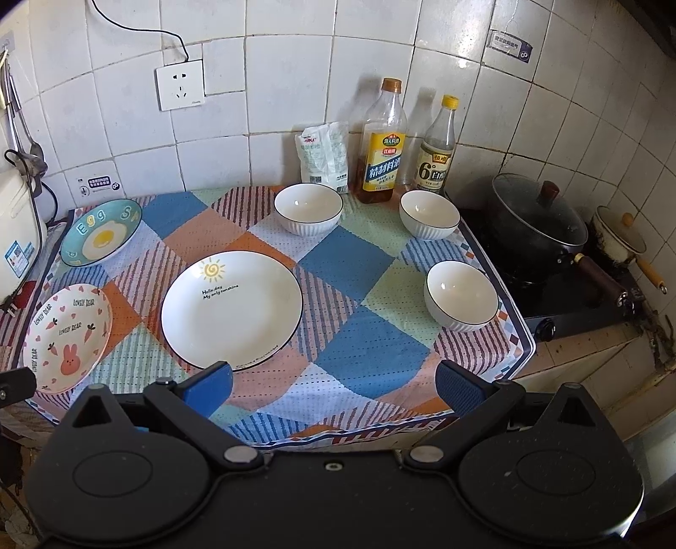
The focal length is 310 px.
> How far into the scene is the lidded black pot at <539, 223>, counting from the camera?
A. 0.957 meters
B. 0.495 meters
B. 0.495 meters
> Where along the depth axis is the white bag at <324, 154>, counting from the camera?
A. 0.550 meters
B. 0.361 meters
A. 0.550 meters
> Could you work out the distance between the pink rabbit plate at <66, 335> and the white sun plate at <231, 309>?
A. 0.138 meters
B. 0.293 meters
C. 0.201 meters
B. 0.293 meters
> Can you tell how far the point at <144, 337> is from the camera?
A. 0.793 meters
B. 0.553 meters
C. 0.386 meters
C. 0.386 meters
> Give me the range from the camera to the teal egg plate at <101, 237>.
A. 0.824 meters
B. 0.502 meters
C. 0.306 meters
B. 0.502 meters
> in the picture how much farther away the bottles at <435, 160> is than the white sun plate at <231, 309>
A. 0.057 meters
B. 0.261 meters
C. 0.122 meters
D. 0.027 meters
C. 0.122 meters
